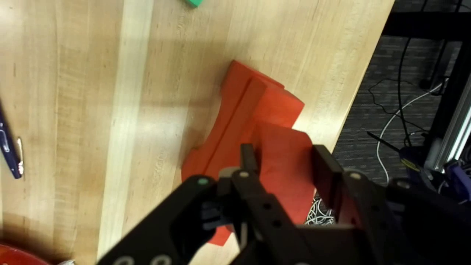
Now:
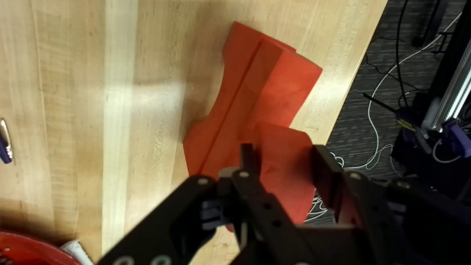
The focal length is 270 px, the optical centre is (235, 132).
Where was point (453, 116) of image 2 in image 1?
[455, 157]
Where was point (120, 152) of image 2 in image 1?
[121, 175]
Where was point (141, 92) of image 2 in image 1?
[145, 119]
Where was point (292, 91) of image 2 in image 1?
[277, 122]
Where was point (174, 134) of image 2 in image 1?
[174, 160]
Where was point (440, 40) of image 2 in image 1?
[446, 83]
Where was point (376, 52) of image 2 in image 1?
[384, 92]
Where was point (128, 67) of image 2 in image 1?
[135, 96]
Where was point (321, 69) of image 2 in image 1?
[303, 104]
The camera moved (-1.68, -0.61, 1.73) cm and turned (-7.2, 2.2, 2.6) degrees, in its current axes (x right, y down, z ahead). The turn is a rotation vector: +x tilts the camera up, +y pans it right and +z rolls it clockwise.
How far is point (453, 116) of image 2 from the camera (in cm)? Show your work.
Match in image 1: (455, 157)
Lens distortion: small
With the camera's turn undone = (455, 157) rotated by (7.2, -2.2, -2.6) degrees = (438, 113)
Parallax in x = 438 - 453 = -15 px
Pixels from centre = 438 - 235 = 203 px
Depth = (focal length × move right - pixels from centre × move ahead) / parallax = (270 × (-1.68) - 203 × 1.73) / (-15) = (-453.6 - 351.19) / (-15) = -804.79 / (-15) = 53.7 cm
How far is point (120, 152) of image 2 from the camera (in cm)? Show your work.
Match in image 1: (121, 175)
Lens distortion: small
With the camera's turn undone = (121, 175) rotated by (7.2, -2.2, -2.6) degrees = (112, 147)
Parallax in x = 112 - 120 = -8 px, too small to triangulate
Depth ≈ 30.2 cm
